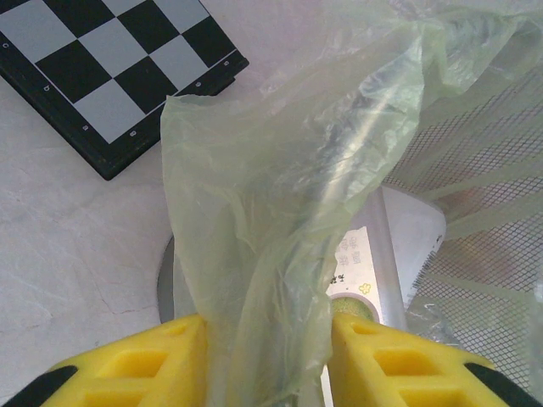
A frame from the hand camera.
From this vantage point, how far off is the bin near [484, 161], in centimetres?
The bin near [484, 161] sits about 20.7 centimetres away.
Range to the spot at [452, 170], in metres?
Maybe 0.223 metres.
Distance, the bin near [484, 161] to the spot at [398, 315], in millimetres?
About 123 millimetres apart.
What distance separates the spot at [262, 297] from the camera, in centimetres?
Approximately 7.6 centimetres.
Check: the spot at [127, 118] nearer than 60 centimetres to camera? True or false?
true
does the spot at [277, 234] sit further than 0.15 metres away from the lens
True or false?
false
